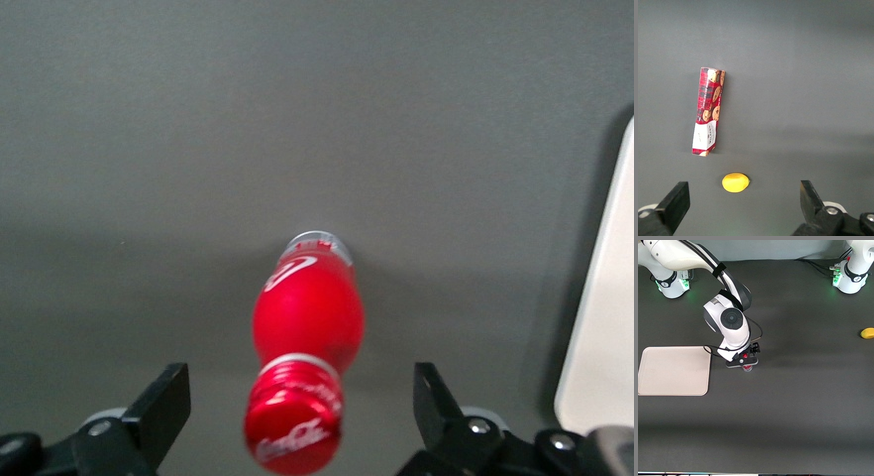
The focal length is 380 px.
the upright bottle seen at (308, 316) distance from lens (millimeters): 153
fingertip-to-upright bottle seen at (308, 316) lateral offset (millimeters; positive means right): 4
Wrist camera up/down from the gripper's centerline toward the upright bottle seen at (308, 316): up
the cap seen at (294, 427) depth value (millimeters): 113
